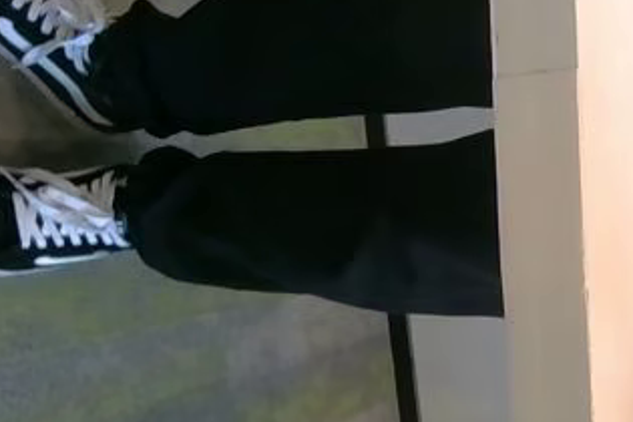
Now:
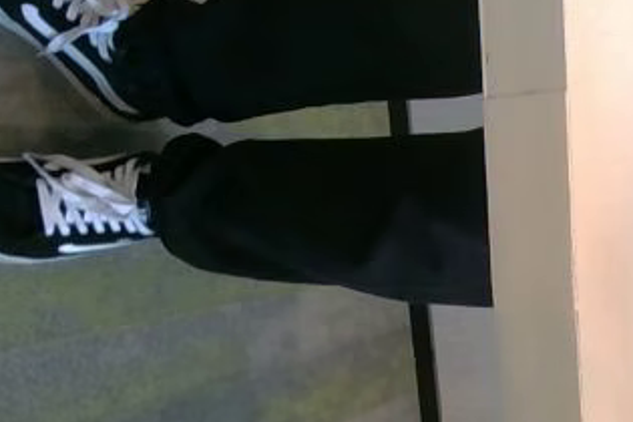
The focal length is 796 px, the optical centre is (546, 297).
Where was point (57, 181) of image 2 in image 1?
[33, 195]
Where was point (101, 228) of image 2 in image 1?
[77, 240]
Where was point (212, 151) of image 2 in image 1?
[187, 163]
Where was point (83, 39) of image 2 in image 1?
[58, 52]
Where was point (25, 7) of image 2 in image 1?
out of view
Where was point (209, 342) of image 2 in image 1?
[188, 352]
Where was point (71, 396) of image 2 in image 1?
[48, 408]
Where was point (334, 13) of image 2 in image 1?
[307, 26]
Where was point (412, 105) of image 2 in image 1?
[390, 119]
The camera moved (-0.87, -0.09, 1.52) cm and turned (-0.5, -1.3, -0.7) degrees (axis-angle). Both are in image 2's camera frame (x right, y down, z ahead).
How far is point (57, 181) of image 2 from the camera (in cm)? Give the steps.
In image 1: (33, 195)
Lens distortion: too large to triangulate
Depth ≈ 77.7 cm
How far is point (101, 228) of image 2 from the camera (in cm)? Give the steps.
In image 1: (77, 240)
Lens distortion: small
With the camera's turn undone = (77, 240) rotated by (0.5, 1.3, 0.7) degrees = (101, 228)
Parallax in x = 101 − 101 = 0 px, too small to triangulate
Depth ≈ 80.6 cm
